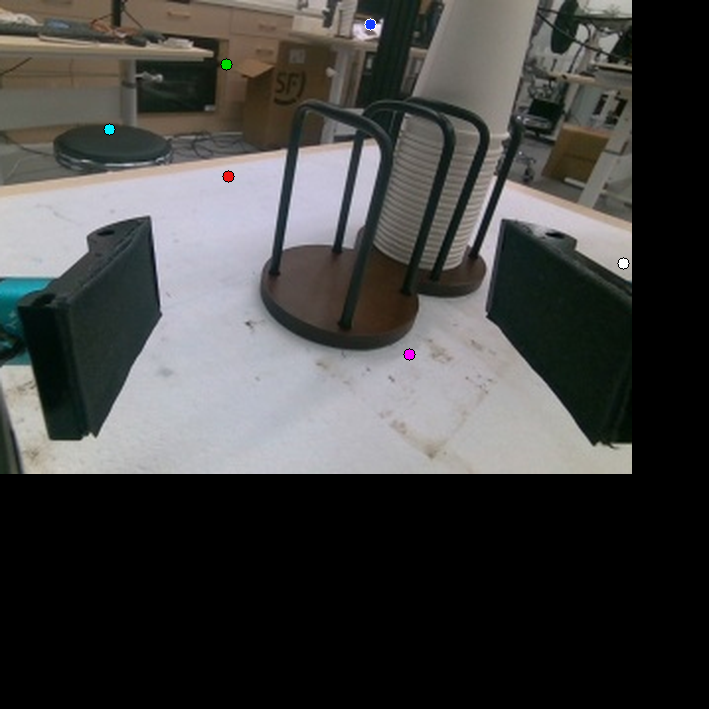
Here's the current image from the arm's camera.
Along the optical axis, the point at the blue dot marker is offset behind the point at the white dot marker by 197 centimeters.
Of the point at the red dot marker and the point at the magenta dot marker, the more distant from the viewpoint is the point at the red dot marker.
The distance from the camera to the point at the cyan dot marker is 127 centimeters.
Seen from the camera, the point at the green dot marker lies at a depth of 280 centimeters.
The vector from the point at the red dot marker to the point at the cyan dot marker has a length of 98 centimeters.
